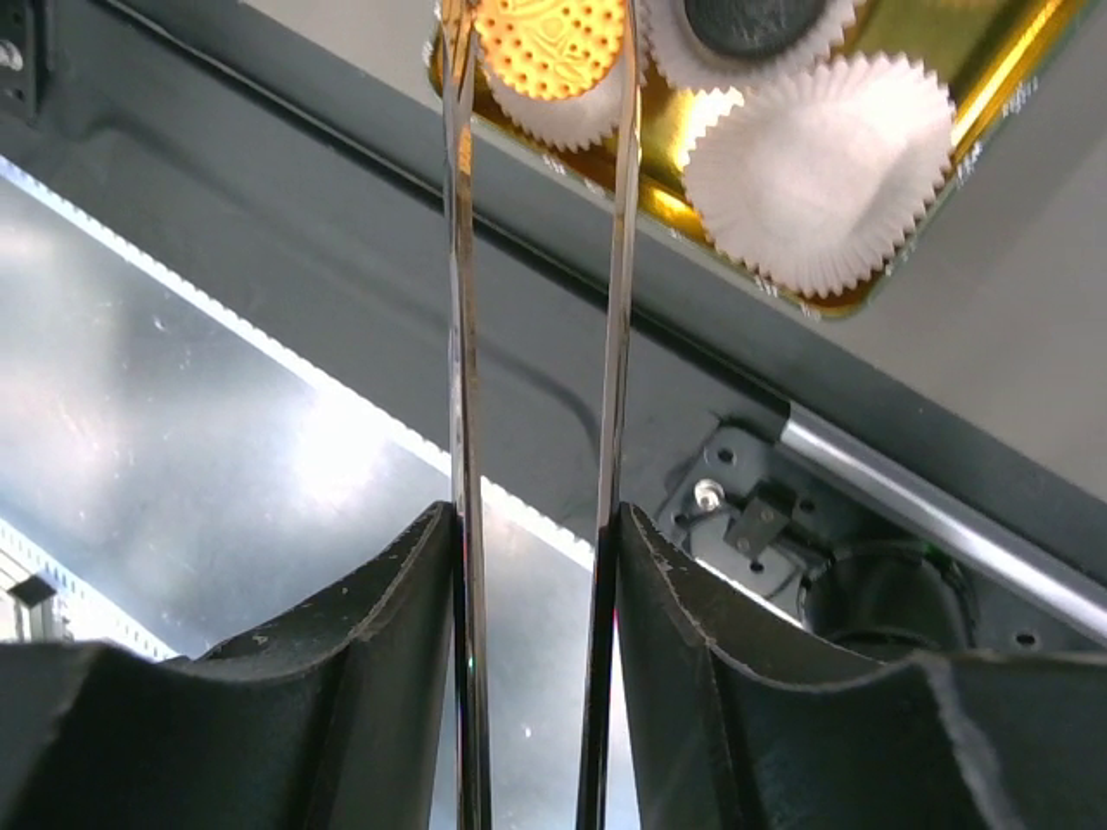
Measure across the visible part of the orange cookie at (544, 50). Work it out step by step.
True size ≈ 3.1 cm
Endpoints: (483, 50), (620, 50)
Size in the image = 620 − 483 = 137 px
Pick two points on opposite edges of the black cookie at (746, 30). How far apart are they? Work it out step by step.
True size ≈ 3.7 cm
Endpoints: (692, 30), (808, 30)
Size in the image = 808 − 692 = 116 px
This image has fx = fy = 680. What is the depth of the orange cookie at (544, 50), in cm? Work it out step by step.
Distance = focal length × true size ÷ size in the image = 680 × 3.1 ÷ 137 = 15.4 cm
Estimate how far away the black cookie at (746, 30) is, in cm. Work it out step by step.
Distance = focal length × true size ÷ size in the image = 680 × 3.7 ÷ 116 = 21.7 cm
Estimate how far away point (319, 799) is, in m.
0.06
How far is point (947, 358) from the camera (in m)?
0.25
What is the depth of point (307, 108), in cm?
32.8
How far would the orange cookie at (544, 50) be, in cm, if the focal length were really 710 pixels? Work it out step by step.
Distance = focal length × true size ÷ size in the image = 710 × 3.1 ÷ 137 = 16.1 cm
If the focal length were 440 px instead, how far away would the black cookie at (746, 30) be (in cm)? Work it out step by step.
Distance = focal length × true size ÷ size in the image = 440 × 3.7 ÷ 116 = 14.0 cm
